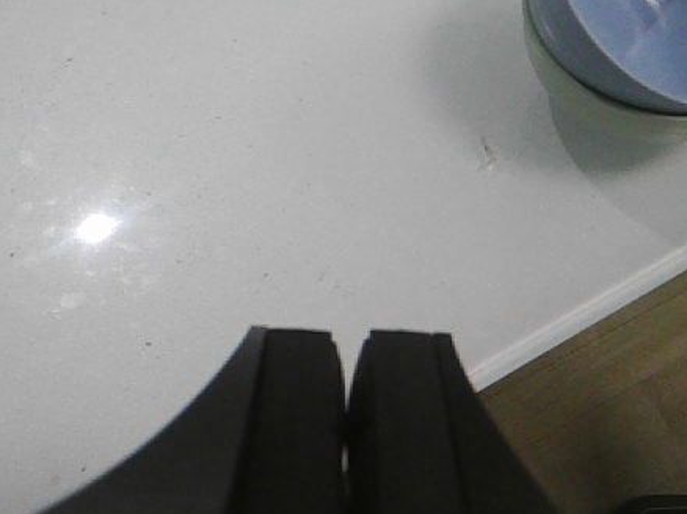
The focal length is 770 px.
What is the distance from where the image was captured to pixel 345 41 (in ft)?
1.417

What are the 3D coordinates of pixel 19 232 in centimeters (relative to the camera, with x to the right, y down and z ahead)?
(-16.3, -1.3, 39.1)

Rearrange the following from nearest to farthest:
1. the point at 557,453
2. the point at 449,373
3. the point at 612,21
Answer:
1. the point at 449,373
2. the point at 612,21
3. the point at 557,453

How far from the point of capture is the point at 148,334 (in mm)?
367

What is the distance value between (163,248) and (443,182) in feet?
0.476

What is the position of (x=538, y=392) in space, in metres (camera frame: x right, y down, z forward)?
(0.265, 0.183, 1.057)

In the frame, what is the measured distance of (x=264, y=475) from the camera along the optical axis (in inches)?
3.24

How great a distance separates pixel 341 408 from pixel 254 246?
291 mm

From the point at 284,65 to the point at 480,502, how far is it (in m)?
0.376

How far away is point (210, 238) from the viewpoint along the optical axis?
0.386 m

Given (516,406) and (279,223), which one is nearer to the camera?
(279,223)

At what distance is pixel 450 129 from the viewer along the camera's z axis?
0.406 m

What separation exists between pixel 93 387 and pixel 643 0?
343mm

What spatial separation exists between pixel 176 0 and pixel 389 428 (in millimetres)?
410

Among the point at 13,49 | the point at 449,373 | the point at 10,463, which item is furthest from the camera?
the point at 13,49

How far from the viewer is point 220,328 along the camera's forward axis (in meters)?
0.367

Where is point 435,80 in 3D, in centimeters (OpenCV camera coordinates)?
(5.1, -9.7, 41.9)

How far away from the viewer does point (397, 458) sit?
8.5 centimetres

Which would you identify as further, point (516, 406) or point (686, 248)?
point (516, 406)

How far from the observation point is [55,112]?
42.0 cm

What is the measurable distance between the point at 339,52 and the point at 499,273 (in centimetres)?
15.7

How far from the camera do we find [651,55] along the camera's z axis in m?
0.404

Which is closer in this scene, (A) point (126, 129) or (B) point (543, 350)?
(B) point (543, 350)
